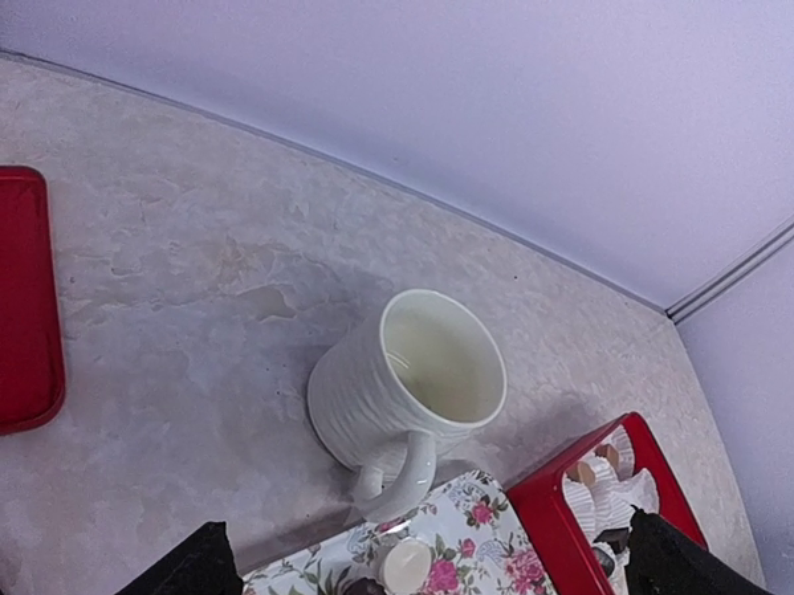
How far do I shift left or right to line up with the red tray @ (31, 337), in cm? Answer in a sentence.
The lateral move that lines the hand up with the red tray @ (31, 337) is 21.7 cm left.
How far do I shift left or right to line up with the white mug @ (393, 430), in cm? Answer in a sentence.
The lateral move that lines the hand up with the white mug @ (393, 430) is 1.8 cm left.
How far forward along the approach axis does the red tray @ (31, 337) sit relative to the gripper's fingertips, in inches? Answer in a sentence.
The along-axis distance from the fingertips to the red tray @ (31, 337) works out to 4.2 in.
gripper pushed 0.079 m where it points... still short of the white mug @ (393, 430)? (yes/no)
yes
